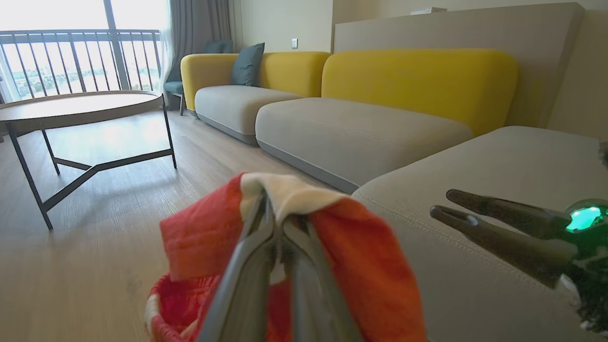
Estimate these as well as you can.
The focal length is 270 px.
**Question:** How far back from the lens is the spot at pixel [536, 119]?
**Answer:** 1.29 metres from the camera.

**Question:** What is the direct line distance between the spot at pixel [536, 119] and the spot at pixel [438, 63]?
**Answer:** approx 0.53 metres

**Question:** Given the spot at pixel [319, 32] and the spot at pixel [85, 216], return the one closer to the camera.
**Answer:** Going with the spot at pixel [85, 216].

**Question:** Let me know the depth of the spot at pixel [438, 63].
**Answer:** The depth is 1.29 metres.

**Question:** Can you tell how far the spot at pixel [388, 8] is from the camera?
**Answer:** About 1.95 metres.

